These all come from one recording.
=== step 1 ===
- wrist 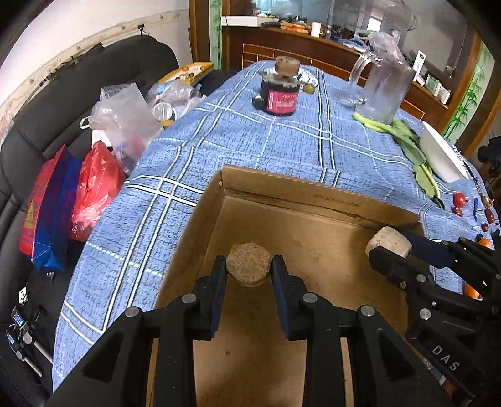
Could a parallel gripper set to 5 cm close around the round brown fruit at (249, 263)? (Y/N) Y
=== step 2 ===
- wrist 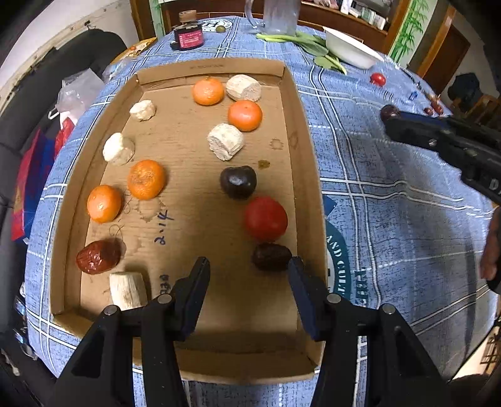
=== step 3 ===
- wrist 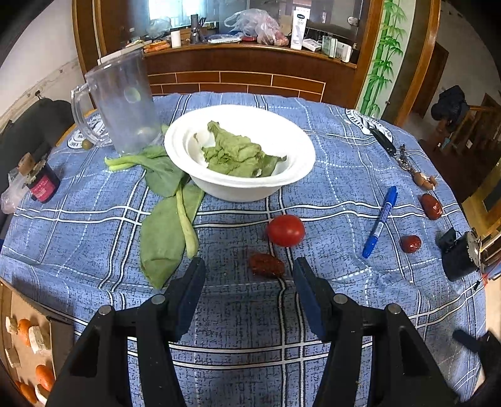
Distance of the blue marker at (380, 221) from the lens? about 19.1 cm
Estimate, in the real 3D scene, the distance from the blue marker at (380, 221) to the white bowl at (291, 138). about 14.5 cm
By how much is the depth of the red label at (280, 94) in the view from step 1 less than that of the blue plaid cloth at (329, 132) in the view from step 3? 5.8 cm
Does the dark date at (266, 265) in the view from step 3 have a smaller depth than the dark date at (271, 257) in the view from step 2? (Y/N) N
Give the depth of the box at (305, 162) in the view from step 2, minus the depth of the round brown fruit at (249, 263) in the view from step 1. 3.3 cm
